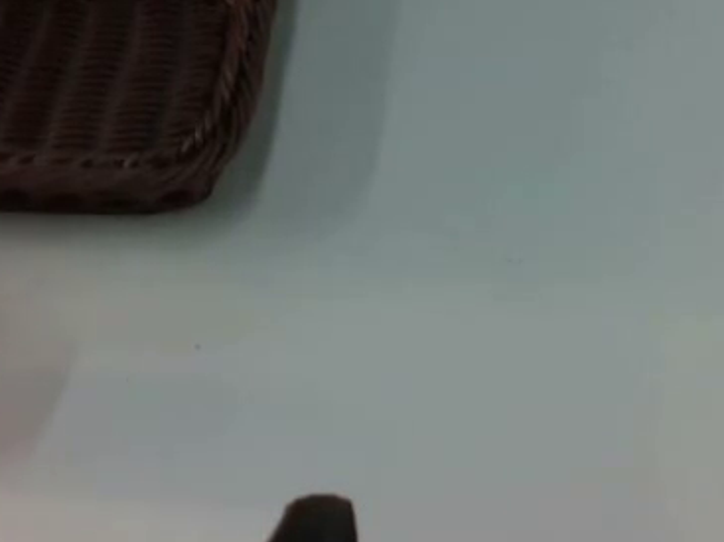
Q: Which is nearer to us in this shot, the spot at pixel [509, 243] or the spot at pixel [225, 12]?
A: The spot at pixel [509, 243] is closer to the camera.
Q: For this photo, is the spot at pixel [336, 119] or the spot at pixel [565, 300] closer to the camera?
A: It looks like the spot at pixel [565, 300] is nearer.
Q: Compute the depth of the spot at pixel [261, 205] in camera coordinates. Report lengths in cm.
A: Roughly 51.4 cm from the viewpoint.
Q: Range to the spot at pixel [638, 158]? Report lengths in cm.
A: Depth: 51.9 cm.
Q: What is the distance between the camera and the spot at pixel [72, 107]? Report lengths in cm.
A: It's roughly 53.9 cm from the lens.
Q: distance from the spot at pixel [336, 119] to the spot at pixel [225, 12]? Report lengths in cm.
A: Approximately 8.0 cm.
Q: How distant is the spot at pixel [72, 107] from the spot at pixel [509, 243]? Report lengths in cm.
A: Around 20.4 cm, point to point.
